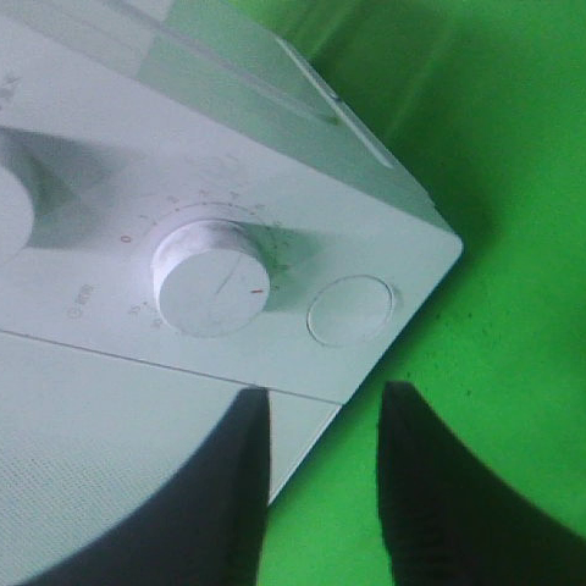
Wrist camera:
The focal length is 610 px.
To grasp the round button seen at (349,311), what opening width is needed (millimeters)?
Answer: approx. 34 millimeters
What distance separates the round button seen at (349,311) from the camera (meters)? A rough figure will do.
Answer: approx. 0.23 meters
